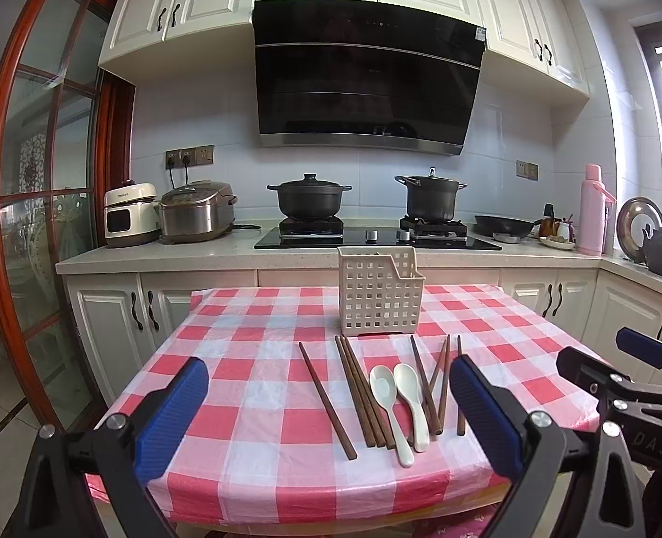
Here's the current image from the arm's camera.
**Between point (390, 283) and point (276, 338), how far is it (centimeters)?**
roughly 22.2 cm

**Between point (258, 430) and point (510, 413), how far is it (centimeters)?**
roughly 29.1 cm

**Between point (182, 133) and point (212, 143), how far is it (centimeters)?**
roughly 18.0 cm

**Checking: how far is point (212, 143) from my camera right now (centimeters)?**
Close to 120.6 cm.

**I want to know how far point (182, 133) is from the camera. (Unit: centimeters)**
Around 117.8 cm.

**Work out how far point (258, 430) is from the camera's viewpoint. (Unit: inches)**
Looks like 11.3 in.

